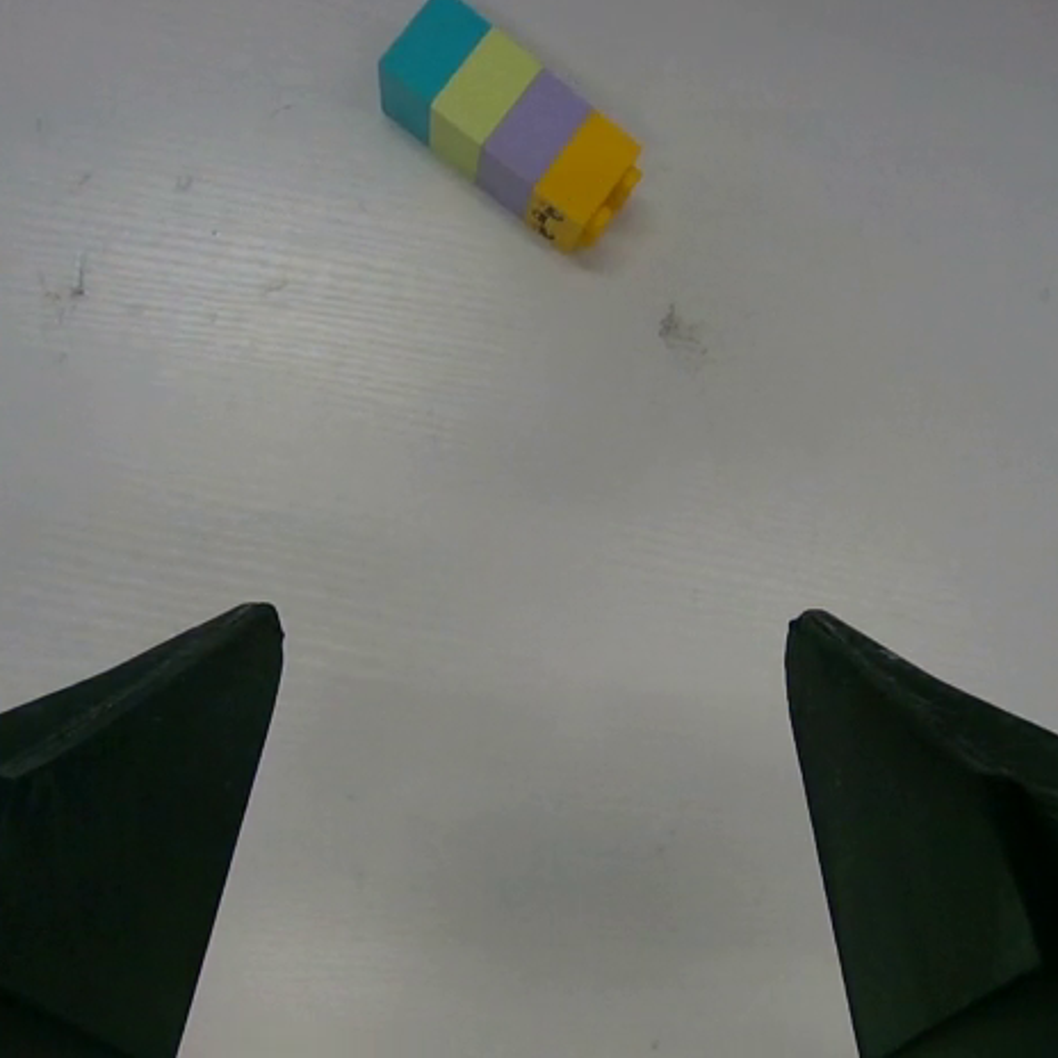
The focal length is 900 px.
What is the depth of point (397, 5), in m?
0.287
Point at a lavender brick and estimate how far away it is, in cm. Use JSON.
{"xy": [550, 112], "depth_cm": 26.4}
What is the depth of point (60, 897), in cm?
8.7
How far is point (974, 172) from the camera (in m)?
0.319
